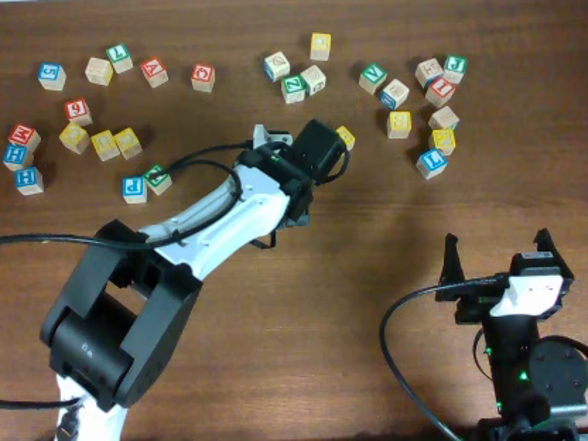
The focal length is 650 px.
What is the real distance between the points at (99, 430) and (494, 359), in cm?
41.6
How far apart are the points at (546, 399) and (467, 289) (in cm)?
14.7
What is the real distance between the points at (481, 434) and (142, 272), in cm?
43.5
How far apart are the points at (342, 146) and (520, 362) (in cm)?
29.7
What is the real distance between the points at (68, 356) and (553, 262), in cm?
53.0
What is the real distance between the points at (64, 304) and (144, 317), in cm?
6.9
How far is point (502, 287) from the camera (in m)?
0.708
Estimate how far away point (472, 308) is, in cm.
70.6
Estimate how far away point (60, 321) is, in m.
0.507
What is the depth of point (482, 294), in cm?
70.5
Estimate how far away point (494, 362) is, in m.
0.701
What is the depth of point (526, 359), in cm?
60.9
